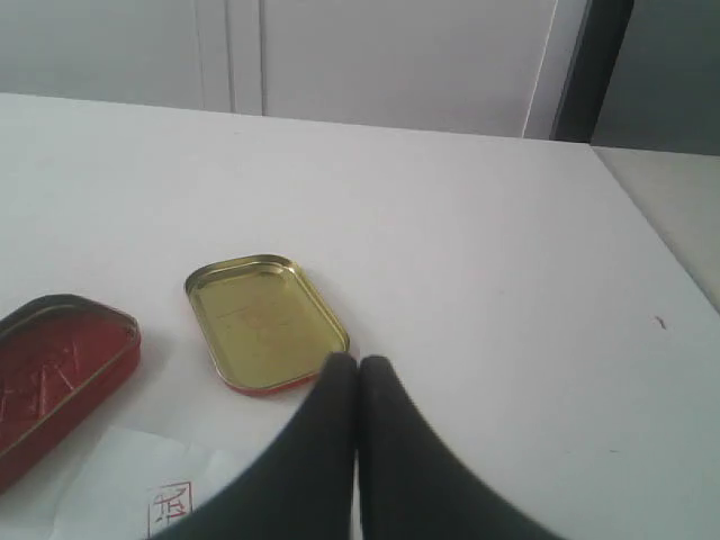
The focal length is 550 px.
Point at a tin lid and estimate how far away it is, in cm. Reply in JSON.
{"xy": [271, 331], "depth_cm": 39.1}
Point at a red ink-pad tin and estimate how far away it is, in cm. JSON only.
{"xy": [69, 348], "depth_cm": 35.0}
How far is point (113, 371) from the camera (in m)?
0.337
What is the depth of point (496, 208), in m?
0.564
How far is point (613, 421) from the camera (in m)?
0.343
